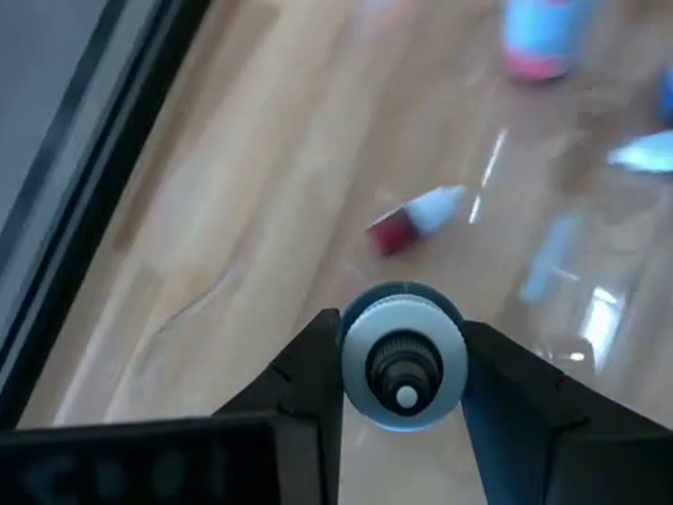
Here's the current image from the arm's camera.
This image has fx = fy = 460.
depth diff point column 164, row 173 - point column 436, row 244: 79 mm
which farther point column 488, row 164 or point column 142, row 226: point column 142, row 226
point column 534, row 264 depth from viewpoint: 262 mm
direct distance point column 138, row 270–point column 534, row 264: 278 mm
